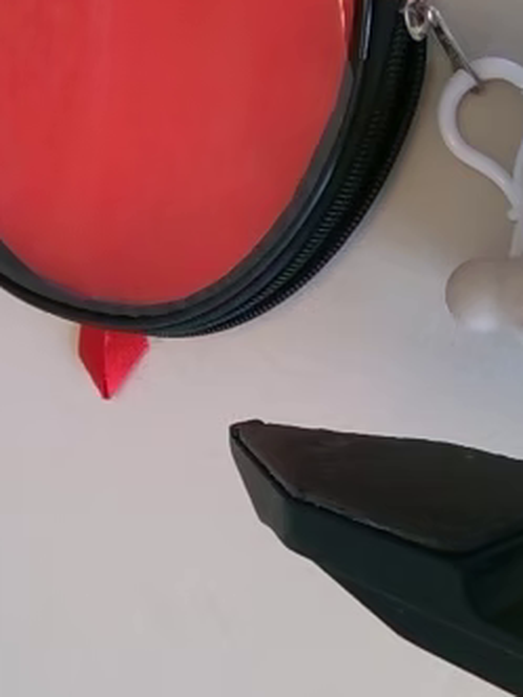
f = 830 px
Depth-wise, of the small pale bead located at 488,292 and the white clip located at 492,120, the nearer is the small pale bead.
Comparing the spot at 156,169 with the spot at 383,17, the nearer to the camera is the spot at 383,17.
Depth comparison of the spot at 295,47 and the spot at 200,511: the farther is the spot at 200,511.
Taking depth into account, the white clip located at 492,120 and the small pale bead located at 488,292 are 2.4 in apart.
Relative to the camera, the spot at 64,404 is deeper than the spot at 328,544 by 7.7 in.
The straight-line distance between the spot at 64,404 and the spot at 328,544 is 8.2 in.
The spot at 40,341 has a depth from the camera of 11.4 in.
